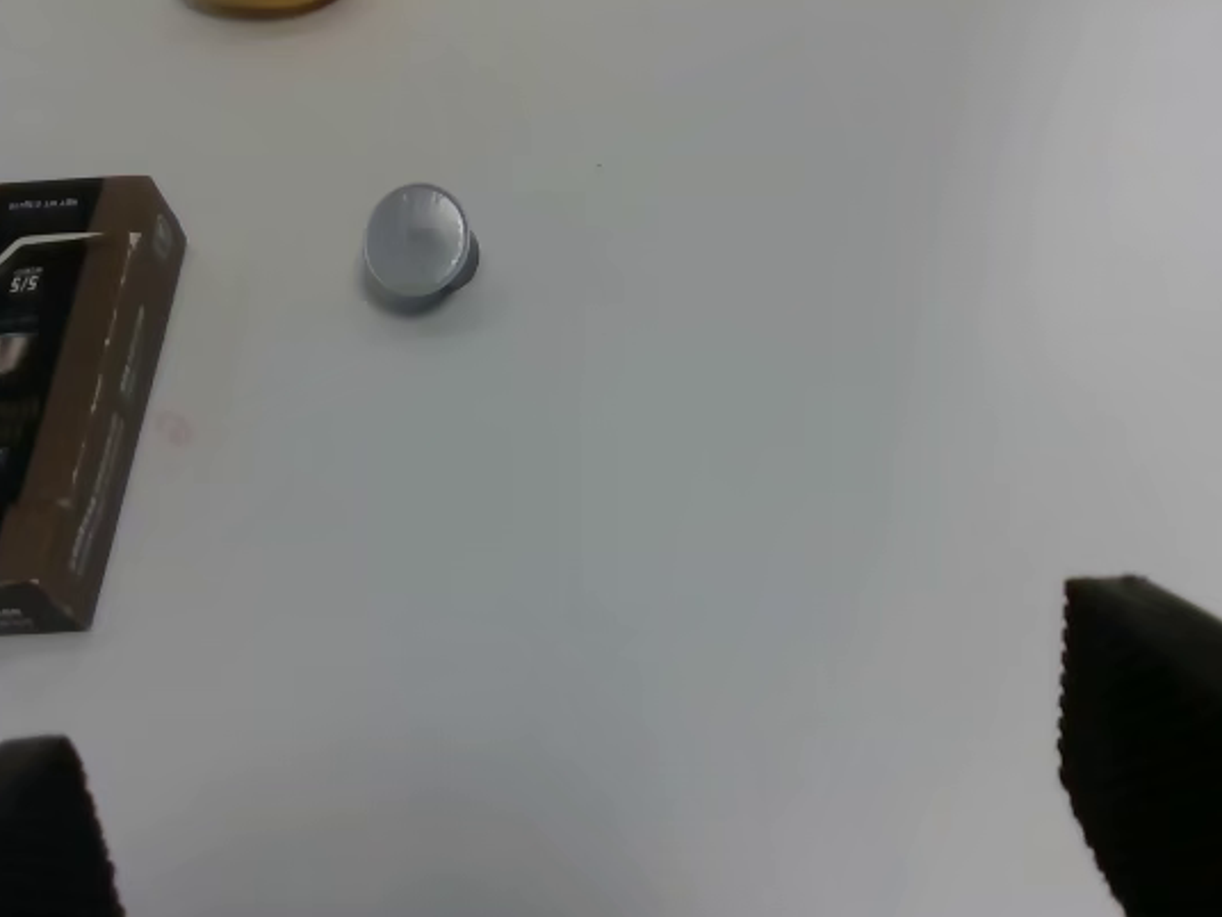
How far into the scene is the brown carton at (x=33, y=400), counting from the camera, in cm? around 39.0 cm
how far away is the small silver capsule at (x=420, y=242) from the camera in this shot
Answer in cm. around 42.3 cm
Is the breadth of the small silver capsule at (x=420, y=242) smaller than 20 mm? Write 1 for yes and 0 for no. 0
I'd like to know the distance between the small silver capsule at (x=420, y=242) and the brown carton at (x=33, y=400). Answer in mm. around 117 mm
